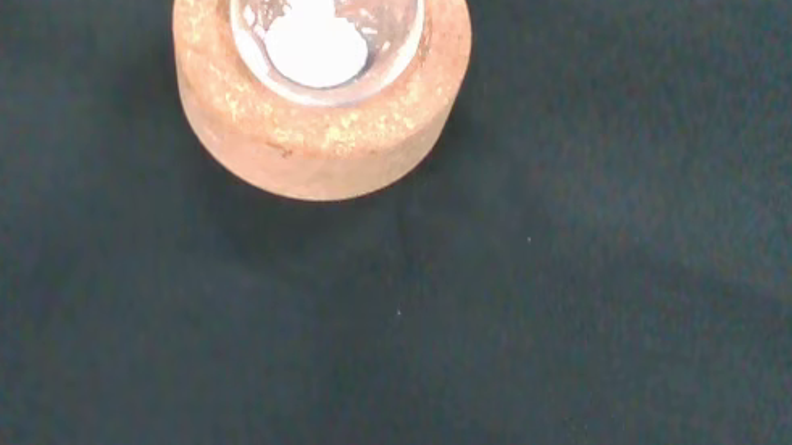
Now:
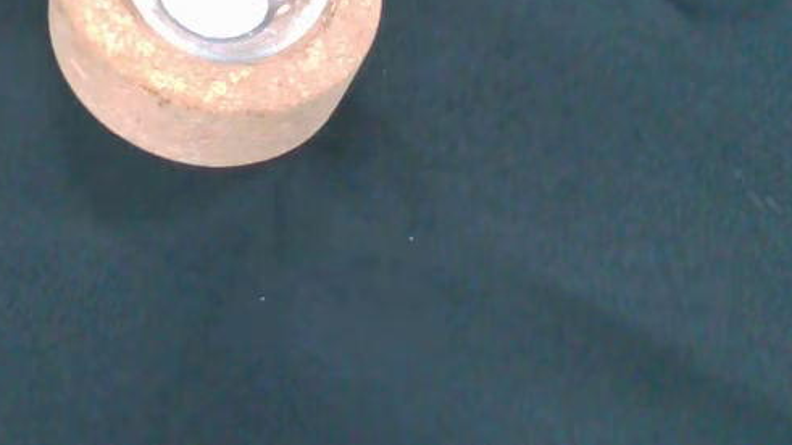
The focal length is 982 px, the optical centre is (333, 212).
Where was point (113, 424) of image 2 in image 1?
[283, 440]
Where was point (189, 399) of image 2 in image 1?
[346, 410]
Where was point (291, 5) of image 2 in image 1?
[389, 44]
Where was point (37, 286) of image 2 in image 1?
[203, 327]
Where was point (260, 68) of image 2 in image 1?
[367, 109]
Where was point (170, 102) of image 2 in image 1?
[292, 153]
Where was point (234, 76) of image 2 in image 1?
[345, 121]
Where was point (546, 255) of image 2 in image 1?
[662, 237]
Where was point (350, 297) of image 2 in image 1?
[479, 301]
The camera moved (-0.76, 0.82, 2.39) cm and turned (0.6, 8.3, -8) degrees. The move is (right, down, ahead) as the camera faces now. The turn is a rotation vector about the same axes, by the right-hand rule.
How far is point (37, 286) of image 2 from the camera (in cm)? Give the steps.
Match in image 1: (203, 327)
Lens distortion: small
Without the rotation = (203, 327) rotated by (-0.6, -8.3, 8) degrees = (38, 311)
Shift in y = 311 - 286 = 25 px
Pixels from centre = 311 - 212 = 99 px
Depth = (focal length × move down - pixels from centre × move ahead) / shift = (982 × 0.82 - 99 × 2.39) / 25 = (805.24 - 236.61) / 25 = 568.63 / 25 = 22.7 cm
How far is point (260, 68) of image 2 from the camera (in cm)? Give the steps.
Match in image 1: (367, 109)
Lens distortion: small
Without the rotation = (367, 109) rotated by (-0.6, -8.3, 8) degrees = (238, 115)
Shift in y = 115 - 68 = 47 px
Pixels from centre = 115 - 212 = -97 px
Depth = (focal length × move down - pixels from centre × move ahead) / shift = (982 × 0.82 - (-97) × 2.39) / 47 = (805.24 - (-231.83)) / 47 = 1037.07 / 47 = 22.1 cm
